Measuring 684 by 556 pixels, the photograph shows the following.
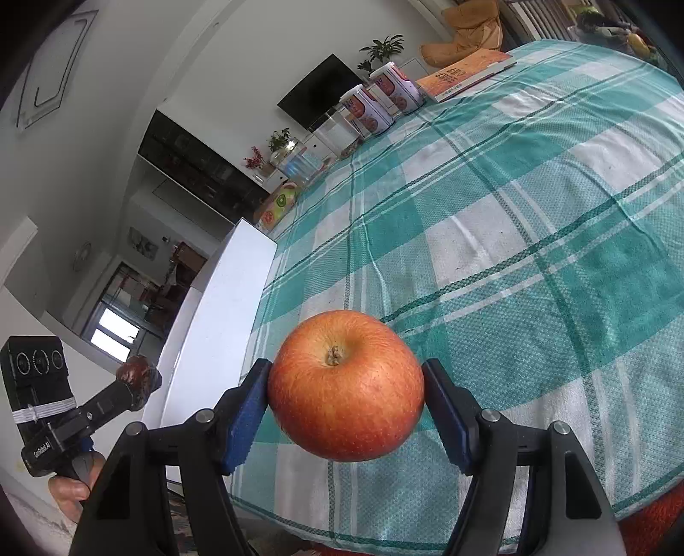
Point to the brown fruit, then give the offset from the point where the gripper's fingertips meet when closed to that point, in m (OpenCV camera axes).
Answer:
(135,370), offset (-0.133, 0.011, -0.009)

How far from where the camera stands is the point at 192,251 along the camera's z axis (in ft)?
12.643

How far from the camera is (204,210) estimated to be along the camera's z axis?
152.53 inches

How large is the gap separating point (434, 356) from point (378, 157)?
38.1 cm

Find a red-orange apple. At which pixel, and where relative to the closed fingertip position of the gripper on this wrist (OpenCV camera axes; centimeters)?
[346,385], offset (-0.1, -0.7, -4.8)

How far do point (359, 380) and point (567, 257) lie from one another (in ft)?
0.496

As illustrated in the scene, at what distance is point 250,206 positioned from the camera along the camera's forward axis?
3.218 metres

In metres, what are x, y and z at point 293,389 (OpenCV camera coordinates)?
(-0.018, 0.033, 0.085)

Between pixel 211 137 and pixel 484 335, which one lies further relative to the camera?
pixel 211 137

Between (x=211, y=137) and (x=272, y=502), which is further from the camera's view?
(x=211, y=137)

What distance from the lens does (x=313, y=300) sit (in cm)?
31.5

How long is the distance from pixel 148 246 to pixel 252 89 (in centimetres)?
343.4

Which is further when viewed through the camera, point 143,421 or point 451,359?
point 143,421

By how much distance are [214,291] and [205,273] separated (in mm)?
270

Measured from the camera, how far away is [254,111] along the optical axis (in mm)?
2346

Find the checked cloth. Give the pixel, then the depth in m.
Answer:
[535,240], 0.146 m

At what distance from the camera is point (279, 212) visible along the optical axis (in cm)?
63.2

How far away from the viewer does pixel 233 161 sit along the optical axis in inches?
108.74

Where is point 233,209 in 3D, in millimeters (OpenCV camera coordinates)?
(-1549, -1161, 3240)

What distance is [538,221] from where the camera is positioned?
0.150m
